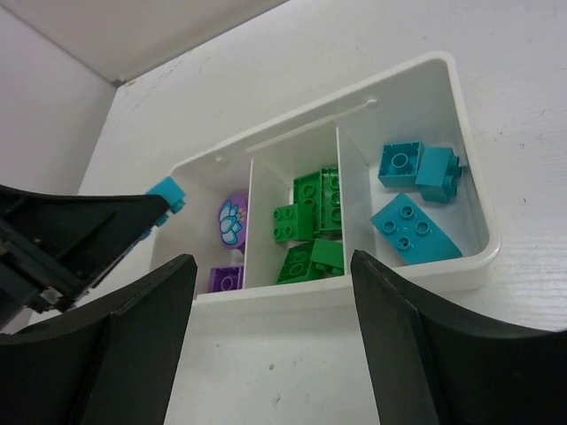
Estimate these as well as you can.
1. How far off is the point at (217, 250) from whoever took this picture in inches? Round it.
14 inches
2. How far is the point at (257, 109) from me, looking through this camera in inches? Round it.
18 inches
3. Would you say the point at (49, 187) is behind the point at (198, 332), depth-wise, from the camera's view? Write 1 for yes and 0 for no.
1
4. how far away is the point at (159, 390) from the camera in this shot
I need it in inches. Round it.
4 inches
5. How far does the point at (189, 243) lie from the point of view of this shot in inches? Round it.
13 inches
